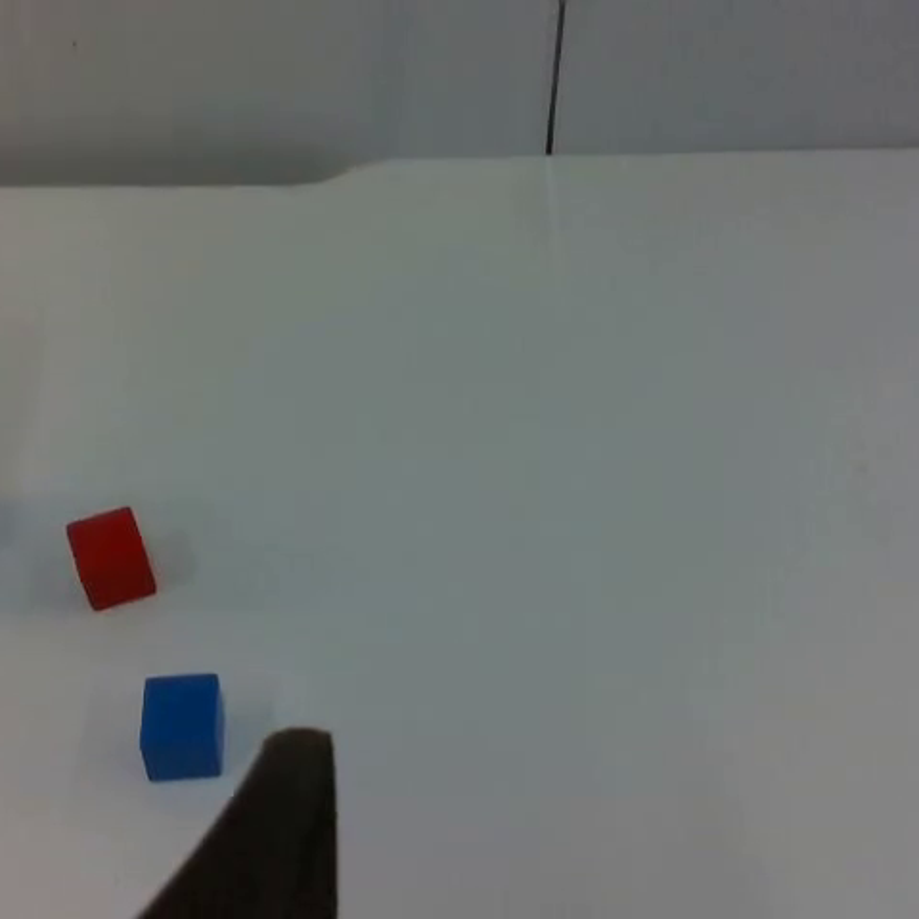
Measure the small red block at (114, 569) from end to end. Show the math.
Real size: about 3.9 cm
Opposite edges: (98, 516), (124, 602)
Size in pixels = sqrt((124 - 98)^2 + (602 - 516)^2) = 90 px
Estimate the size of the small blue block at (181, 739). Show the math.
Real size: about 3.9 cm
Opposite edges: (181, 676), (181, 778)
Size in pixels = 778 - 676 = 102 px
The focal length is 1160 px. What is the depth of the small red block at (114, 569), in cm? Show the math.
Distance from the camera = focal length * real size / size in pixels = 1160 * 3.9 / 90 = 50.3 cm
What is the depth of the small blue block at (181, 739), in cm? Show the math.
Distance from the camera = focal length * real size / size in pixels = 1160 * 3.9 / 102 = 44.4 cm
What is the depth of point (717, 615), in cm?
50.1
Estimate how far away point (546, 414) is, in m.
0.590
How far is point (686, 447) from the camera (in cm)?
57.1
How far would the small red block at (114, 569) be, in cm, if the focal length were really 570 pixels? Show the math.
Distance from the camera = focal length * real size / size in pixels = 570 * 3.9 / 90 = 24.7 cm
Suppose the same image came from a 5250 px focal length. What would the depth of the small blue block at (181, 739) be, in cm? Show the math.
Distance from the camera = focal length * real size / size in pixels = 5250 * 3.9 / 102 = 200.7 cm
